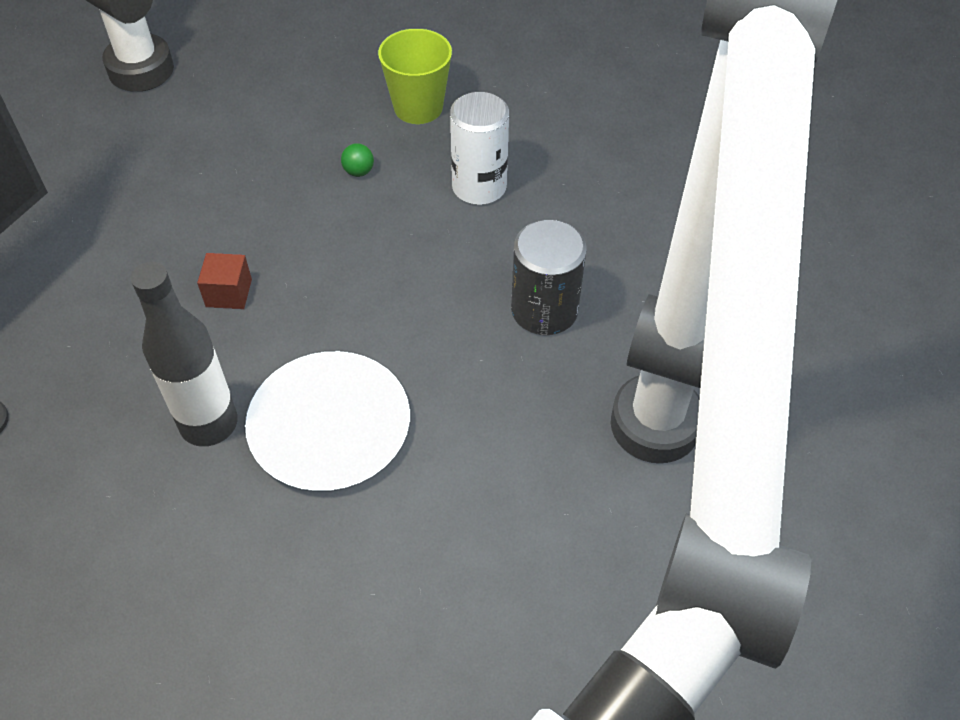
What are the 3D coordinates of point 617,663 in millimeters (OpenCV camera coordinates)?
(78, 172, 574)

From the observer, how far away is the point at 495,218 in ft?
3.94

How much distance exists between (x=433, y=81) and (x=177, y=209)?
13.56 inches

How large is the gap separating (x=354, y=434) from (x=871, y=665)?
1.727 feet

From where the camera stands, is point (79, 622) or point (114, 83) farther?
point (114, 83)

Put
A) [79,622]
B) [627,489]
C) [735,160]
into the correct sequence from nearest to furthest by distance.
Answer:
[735,160]
[79,622]
[627,489]

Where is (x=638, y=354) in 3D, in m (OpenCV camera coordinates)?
(0.140, -0.005, 0.897)

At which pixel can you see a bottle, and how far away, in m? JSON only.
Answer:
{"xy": [183, 361], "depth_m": 0.906}

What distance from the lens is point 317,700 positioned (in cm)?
87.4

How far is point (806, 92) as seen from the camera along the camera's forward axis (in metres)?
0.62

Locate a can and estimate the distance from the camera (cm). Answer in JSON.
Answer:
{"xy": [479, 147], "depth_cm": 113.4}

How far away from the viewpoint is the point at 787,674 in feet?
2.91

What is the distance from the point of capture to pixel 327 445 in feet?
3.33

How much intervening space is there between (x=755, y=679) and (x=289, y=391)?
0.53m

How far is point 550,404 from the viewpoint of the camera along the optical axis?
3.444 ft

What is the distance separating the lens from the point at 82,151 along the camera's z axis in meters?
1.26

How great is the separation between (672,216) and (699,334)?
36.9 cm

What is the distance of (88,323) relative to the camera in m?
1.11

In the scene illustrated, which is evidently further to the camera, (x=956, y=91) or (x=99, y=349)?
(x=956, y=91)
